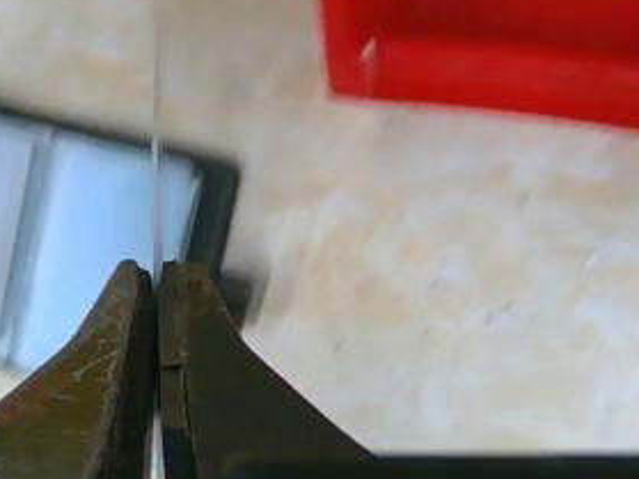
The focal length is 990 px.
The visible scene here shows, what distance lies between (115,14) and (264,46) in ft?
0.201

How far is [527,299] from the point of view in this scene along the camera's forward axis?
0.359m

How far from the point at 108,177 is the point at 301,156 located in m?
0.074

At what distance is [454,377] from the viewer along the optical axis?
0.367 metres

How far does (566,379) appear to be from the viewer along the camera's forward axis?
36.1 cm

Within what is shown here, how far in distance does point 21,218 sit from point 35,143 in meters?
0.030

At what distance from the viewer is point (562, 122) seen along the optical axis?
0.350m

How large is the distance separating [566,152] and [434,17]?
0.065m

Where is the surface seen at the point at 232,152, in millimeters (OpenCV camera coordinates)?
(-33, -33, 372)

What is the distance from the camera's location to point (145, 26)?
37.2 centimetres

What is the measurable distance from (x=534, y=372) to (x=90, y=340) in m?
0.275

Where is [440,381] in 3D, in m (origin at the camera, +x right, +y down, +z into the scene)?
(0.042, 0.050, 0.368)

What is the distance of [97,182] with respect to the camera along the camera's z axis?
37.4cm

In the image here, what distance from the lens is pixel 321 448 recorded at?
3.25 inches

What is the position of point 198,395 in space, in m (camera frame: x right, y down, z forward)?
(-0.012, 0.014, 0.093)

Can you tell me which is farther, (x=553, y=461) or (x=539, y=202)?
(x=539, y=202)

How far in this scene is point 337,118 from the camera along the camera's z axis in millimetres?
364

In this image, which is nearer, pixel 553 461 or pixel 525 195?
pixel 553 461

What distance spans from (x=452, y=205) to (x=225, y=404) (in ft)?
0.905

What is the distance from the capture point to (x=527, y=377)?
0.363 meters

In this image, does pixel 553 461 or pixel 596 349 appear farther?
pixel 596 349
